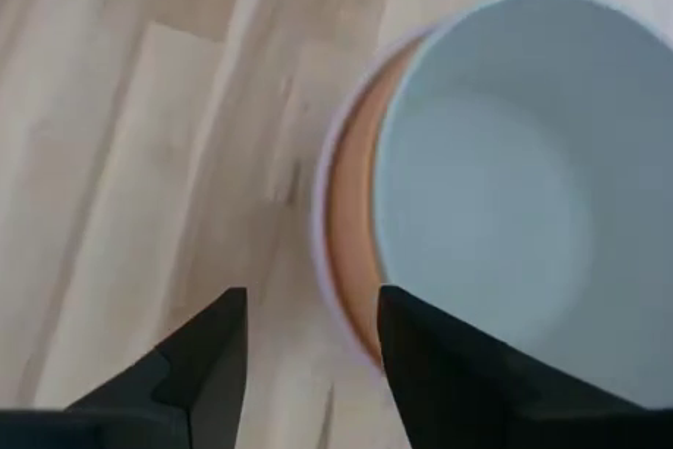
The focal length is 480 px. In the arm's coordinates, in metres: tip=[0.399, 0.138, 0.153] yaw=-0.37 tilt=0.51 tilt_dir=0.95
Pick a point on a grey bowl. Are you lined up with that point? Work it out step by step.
Grey bowl: pixel (528, 188)
Where the gripper would land: (247, 293)
Offset right in the image ≈ 0.144 m
Offset up in the image ≈ 0.055 m
Image right, in the arm's axes = (cos(yaw), sin(yaw)) = (cos(-0.37), sin(-0.37)) = (0.932, -0.362)
Image up, in the arm's axes = (-sin(yaw), cos(yaw)) = (0.362, 0.932)
Move = offset right × image right + offset up × image up = 0.144 × (0.932, -0.362) + 0.055 × (0.362, 0.932) = (0.154, -0.001) m
Target = tip + move = (0.399, 0.138) + (0.154, -0.001) = (0.553, 0.137) m
Length of the move = √(0.154² + (-0.001)²) = 0.154 m
Lined up (within 0.02 m)? 0.154 ≥ 0.02, so no
